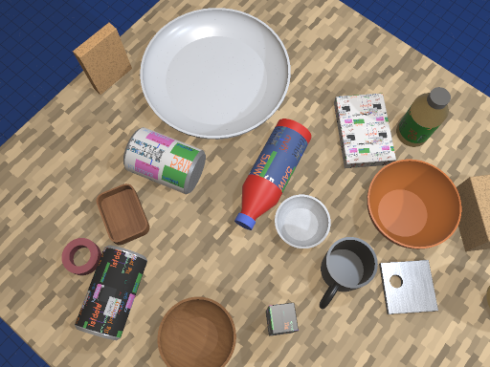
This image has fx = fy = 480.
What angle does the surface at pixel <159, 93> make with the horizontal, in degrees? 26
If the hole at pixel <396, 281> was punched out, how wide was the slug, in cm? 2.0
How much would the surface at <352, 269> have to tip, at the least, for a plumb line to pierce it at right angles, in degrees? 0
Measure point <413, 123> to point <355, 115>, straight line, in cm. 9.7
